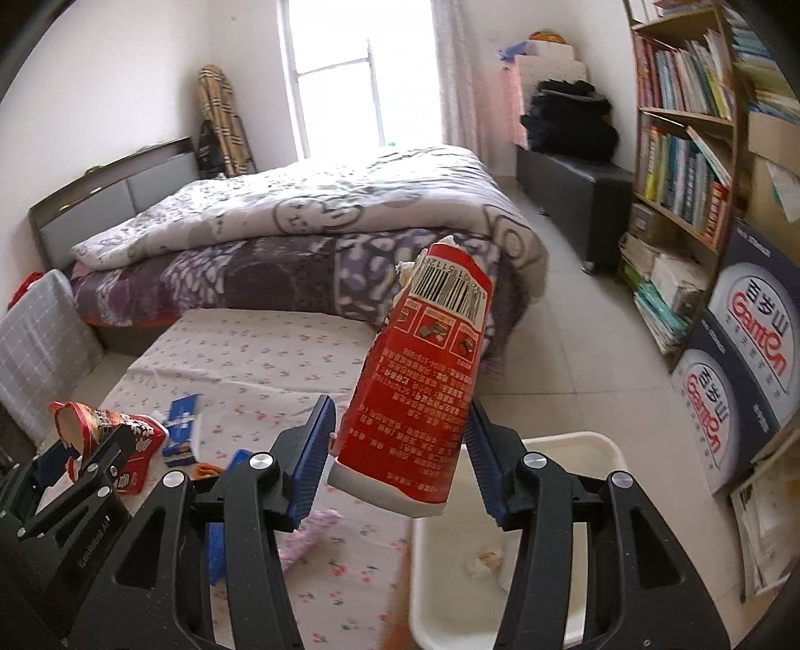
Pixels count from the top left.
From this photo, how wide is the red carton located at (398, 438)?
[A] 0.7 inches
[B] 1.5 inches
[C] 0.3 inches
B
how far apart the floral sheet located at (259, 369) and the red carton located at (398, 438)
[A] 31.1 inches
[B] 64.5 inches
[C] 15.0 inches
C
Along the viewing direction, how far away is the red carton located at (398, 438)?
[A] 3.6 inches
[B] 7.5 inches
A
